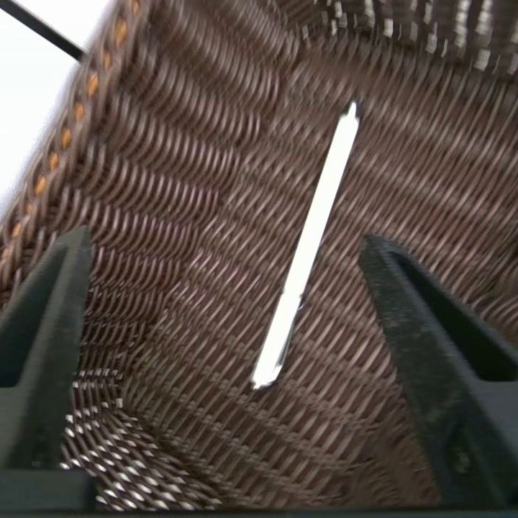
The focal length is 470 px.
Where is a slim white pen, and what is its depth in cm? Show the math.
Position in the image: (307, 244)
Opposite edges: (260, 388), (357, 105)
Size in the image = √((357 - 260)² + (388 - 105)²) = 299 px
Real size ≈ 14.6 cm
Depth = focal length · real size / size in the image = 470 · 14.6 / 299 = 22.9 cm
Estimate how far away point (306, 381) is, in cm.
22.3
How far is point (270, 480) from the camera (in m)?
0.225
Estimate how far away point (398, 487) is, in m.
0.172
